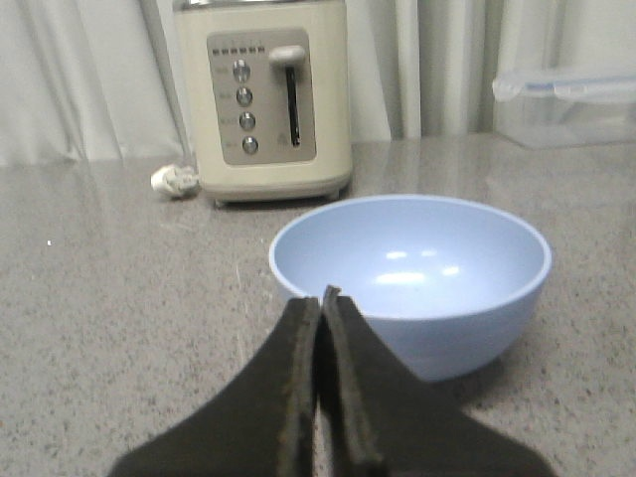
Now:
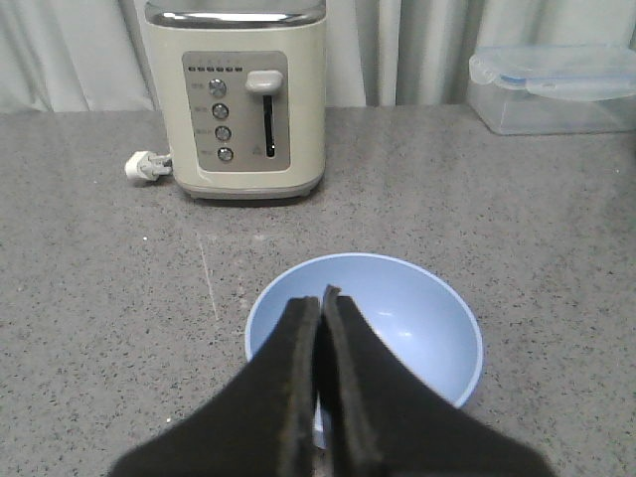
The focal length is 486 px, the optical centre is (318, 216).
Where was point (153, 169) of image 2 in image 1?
[179, 182]
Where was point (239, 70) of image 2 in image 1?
[262, 49]
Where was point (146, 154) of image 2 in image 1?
[172, 169]
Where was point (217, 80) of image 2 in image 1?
[240, 62]
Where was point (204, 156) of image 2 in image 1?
[228, 149]
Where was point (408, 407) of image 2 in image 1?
on the gripper
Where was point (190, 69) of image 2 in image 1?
[214, 52]
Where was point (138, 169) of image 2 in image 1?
[164, 181]
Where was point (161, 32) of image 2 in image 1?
[187, 17]
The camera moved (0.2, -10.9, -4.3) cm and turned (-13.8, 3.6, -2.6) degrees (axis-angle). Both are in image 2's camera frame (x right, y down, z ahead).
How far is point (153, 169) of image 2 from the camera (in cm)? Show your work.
Match in image 1: (179, 182)
Lens distortion: small
Without the rotation = (179, 182) rotated by (13.8, -3.6, 2.6) degrees = (142, 50)
Disparity in y = 50 - 169 = -119 px
Pixels from centre = 50 - 216 = -166 px
Depth = (focal length × move down - pixels from centre × move ahead) / disparity = (486 × (-10.9) - (-166) × (-4.3)) / (-119) = (-5297.4 - 713.8) / (-119) = -6011.2 / (-119) = 50.5 cm
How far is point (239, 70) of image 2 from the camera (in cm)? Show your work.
Match in image 1: (262, 49)
Lens distortion: small
Without the rotation = (262, 49) rotated by (13.8, -3.6, 2.6) degrees = (233, -103)
Disparity in y = -103 - 70 = -173 px
Pixels from centre = -103 - 216 = -319 px
Depth = (focal length × move down - pixels from centre × move ahead) / disparity = (486 × (-10.9) - (-319) × (-4.3)) / (-173) = (-5297.4 - 1371.7) / (-173) = -6669.1 / (-173) = 38.5 cm
